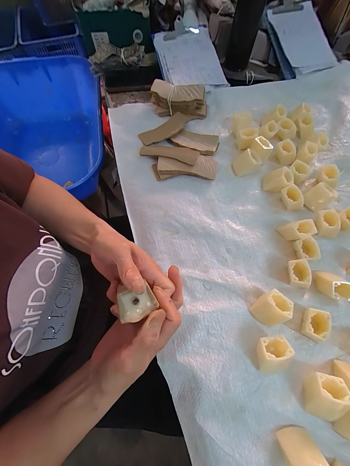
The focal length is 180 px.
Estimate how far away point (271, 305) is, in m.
0.23
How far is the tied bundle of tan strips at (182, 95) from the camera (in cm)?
40.4
